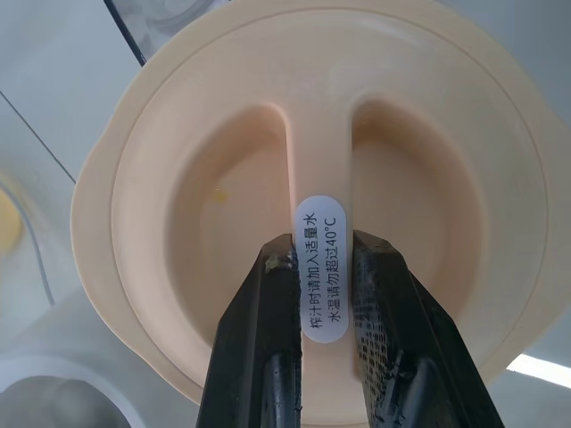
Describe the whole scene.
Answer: A dark two-fingered gripper reaches toward a peach-coloured plastic item with a raised bar across its middle and a hollow on each side. A white label with Chinese text is on the bar. The surroundings are pale, with part of a round white item at the lower left and something yellow at the left edge.
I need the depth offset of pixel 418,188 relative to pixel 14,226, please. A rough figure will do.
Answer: -20 cm.
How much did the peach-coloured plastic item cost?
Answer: The photo doesn't show its price, so I can't tell.
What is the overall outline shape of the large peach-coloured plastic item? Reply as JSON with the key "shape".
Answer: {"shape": "round"}
